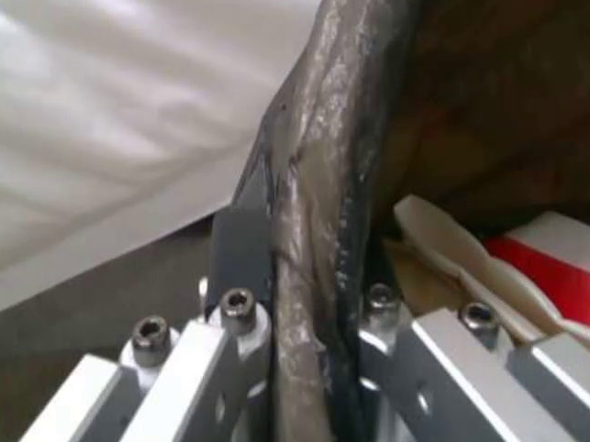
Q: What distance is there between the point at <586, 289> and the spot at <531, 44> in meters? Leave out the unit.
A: 0.099
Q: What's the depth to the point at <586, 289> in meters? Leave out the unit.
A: 0.233
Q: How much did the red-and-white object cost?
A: The photo can't show what the red-and-white object cost, so I can't tell.
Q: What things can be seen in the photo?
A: The photo shows a metal gripper with bolts, dark crinkled plastic-like material, a pale wrinkled sheet, a beige curved object and a red-and-white object.
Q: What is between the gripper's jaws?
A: A piece of dark, shiny, crinkled plastic-like material is between the jaws.
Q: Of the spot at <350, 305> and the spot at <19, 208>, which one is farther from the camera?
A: spot at <19, 208>
